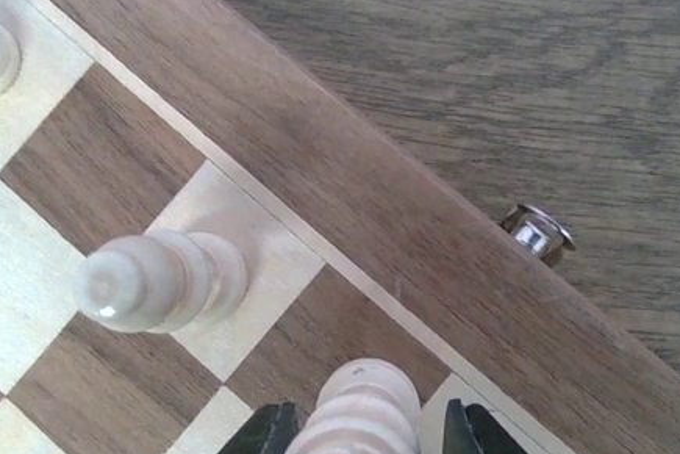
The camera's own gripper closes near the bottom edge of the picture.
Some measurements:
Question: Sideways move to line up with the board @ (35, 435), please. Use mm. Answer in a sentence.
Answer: For the fingers to line up with the board @ (35, 435), the hand should shift 64 mm to the left.

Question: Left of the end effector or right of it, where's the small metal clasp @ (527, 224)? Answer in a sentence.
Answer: In the photo, the small metal clasp @ (527, 224) is found to the right of the gripper.

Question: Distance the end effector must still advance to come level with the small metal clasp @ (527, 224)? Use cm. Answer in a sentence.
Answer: The approach depth from the fingertips to the small metal clasp @ (527, 224) is about 4.1 cm.

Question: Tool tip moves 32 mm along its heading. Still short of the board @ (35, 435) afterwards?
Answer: no

